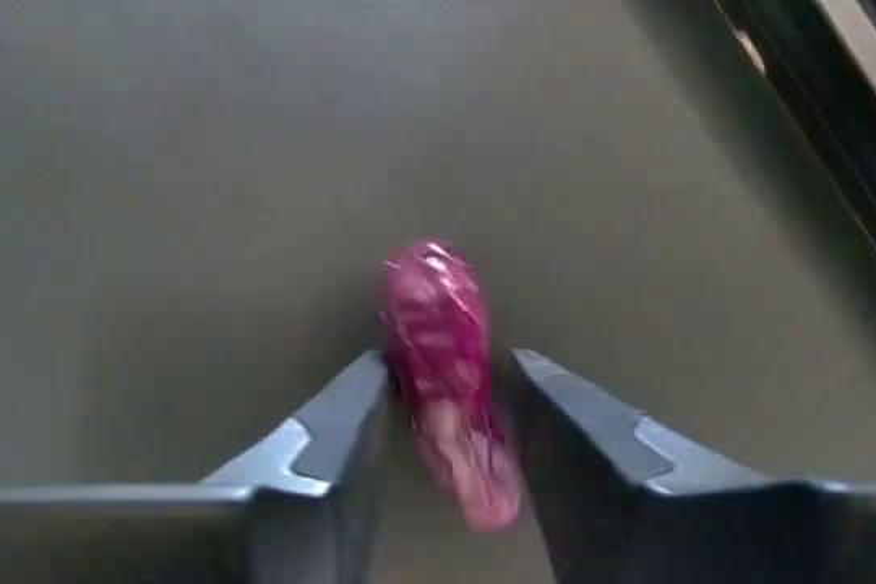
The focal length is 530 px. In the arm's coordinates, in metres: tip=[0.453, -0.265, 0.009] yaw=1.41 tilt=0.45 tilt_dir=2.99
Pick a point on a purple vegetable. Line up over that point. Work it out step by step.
Purple vegetable: pixel (450, 390)
Spot straight below the gripper: (463, 381)
Error right in the image: about -0.004 m
Error up in the image: about -0.001 m
Image right, in the arm's axes = (cos(yaw), sin(yaw)) = (cos(1.41), sin(1.41)) = (0.160, 0.987)
Image up, in the arm's axes = (-sin(yaw), cos(yaw)) = (-0.987, 0.160)
Move = error right * image right + error up * image up = -0.004 * (0.160, 0.987) + (-0.001) * (-0.987, 0.160) = (0.000, -0.004) m
Goal = tip + move = (0.453, -0.265) + (0.000, -0.004) = (0.453, -0.269) m
Length of the move = sqrt(0.000^2 + (-0.004)^2) = 0.004 m
Lined up to begin with (within 0.02 m)? 0.004 < 0.02, so yes
